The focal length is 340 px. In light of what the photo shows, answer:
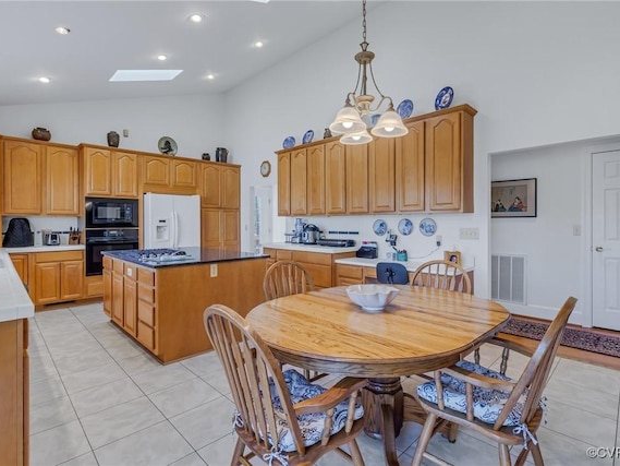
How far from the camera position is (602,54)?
2862mm

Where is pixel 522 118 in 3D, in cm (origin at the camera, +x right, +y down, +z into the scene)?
(206, -111, 329)

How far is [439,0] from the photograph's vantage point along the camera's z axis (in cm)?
380

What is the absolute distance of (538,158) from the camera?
4.14 meters

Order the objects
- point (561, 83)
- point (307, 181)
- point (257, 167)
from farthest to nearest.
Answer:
point (257, 167)
point (307, 181)
point (561, 83)

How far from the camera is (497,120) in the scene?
3435mm

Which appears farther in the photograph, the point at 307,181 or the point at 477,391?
the point at 307,181

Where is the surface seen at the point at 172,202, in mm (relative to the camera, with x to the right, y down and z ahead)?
(-2261, -501, 5500)

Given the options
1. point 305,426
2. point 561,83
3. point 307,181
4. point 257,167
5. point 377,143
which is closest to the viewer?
point 305,426

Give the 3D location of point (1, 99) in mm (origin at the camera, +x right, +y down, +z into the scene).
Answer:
(-4111, -1771, 4431)

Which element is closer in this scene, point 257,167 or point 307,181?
point 307,181

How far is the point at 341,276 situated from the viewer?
4.20 meters

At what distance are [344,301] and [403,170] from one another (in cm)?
225

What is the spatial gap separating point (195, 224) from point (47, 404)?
12.4 ft

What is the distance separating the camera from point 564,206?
13.1 ft

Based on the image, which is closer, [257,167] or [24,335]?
[24,335]

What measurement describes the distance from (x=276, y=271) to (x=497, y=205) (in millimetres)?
3395

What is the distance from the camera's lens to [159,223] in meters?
5.37

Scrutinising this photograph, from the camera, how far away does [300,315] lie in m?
1.76

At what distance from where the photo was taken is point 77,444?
6.08 feet

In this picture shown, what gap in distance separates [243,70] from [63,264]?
164 inches

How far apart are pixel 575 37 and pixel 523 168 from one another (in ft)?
5.26

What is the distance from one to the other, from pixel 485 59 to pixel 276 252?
11.4 ft
